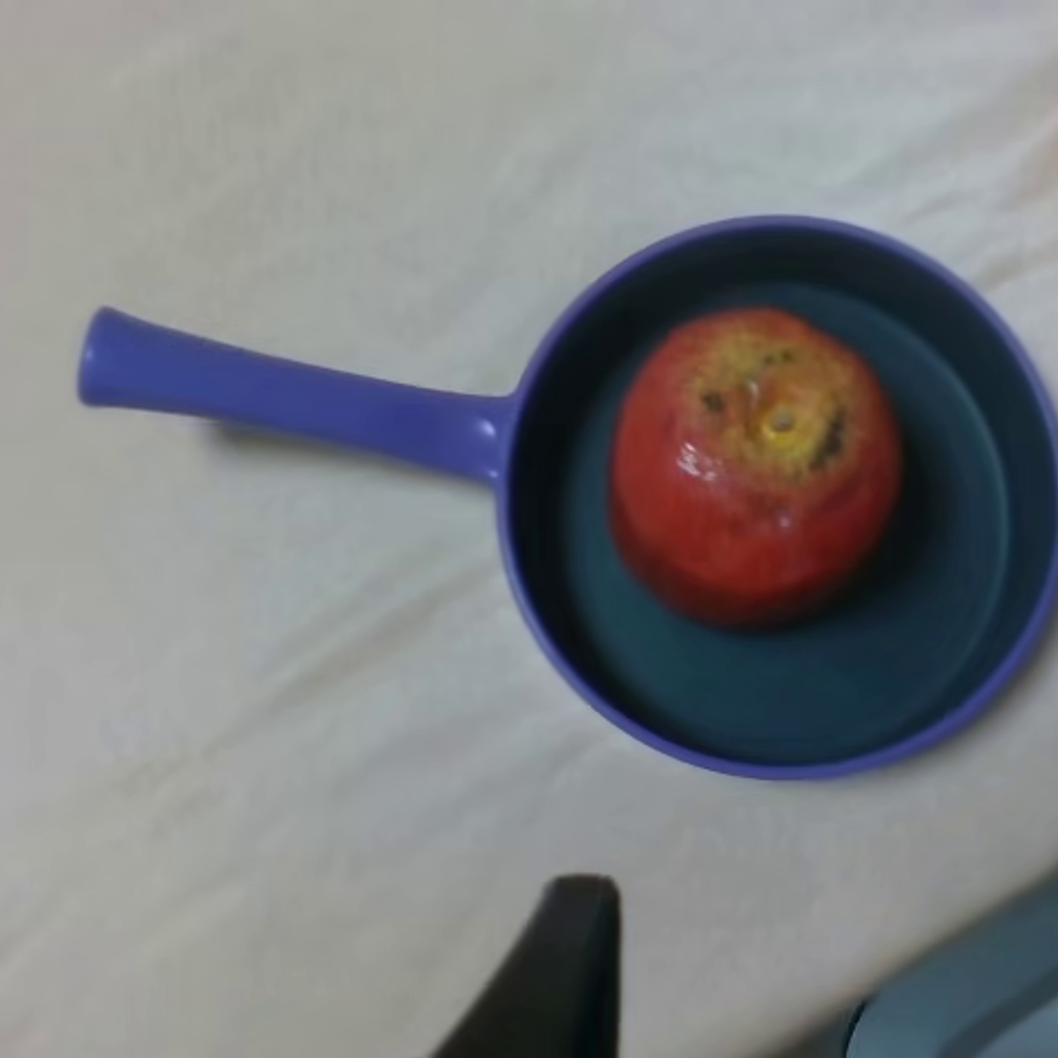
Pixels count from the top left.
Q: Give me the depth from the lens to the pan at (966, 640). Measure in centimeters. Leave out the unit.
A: 35.2
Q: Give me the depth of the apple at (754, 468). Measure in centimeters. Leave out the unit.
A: 29.5
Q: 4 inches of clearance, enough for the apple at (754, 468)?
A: Yes.
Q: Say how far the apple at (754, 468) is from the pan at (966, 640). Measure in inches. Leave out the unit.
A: 3.6
